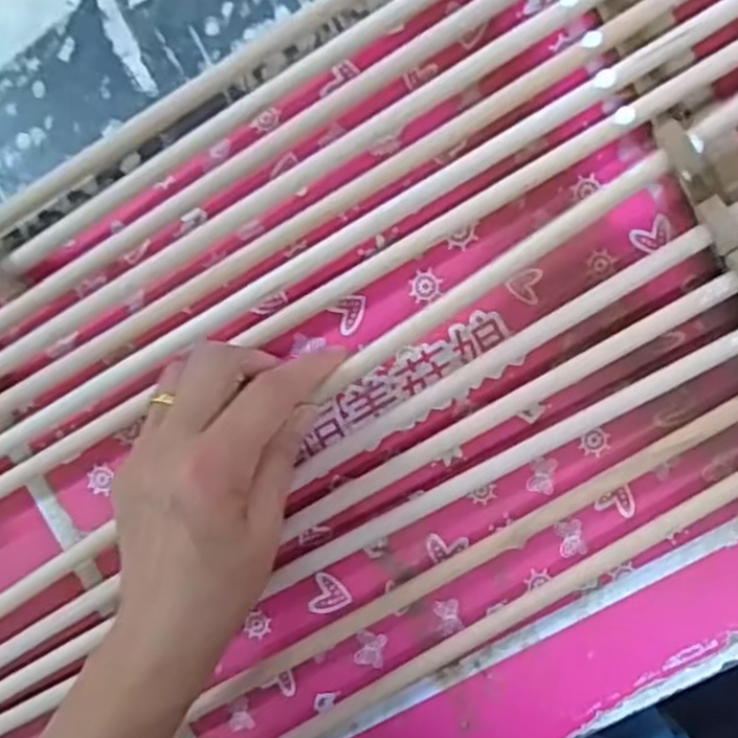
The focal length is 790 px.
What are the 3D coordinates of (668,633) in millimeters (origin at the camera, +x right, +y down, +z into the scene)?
(148, 131, 359)

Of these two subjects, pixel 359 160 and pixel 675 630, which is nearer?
pixel 675 630

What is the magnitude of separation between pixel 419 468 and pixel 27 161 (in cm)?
25.5

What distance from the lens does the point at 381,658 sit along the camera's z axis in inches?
15.87

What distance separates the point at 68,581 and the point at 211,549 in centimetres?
14.4

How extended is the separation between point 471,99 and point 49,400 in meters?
0.265

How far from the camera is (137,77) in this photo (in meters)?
0.436

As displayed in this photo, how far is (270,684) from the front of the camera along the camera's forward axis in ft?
1.378

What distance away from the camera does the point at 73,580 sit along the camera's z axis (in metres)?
0.446

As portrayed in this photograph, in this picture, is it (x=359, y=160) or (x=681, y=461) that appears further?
(x=359, y=160)

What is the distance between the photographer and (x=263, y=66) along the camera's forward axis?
415 mm

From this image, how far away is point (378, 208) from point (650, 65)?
0.467ft

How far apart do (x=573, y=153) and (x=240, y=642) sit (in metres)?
0.300

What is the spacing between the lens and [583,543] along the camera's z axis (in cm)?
37.3

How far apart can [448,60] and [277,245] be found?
12.1 cm

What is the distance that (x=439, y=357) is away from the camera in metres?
0.394

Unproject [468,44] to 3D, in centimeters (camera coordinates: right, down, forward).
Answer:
(5.1, -15.2, 38.7)

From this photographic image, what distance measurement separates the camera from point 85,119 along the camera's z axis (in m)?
0.446

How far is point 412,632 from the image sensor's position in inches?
15.66

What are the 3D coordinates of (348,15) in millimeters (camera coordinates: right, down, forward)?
(-5, -167, 403)
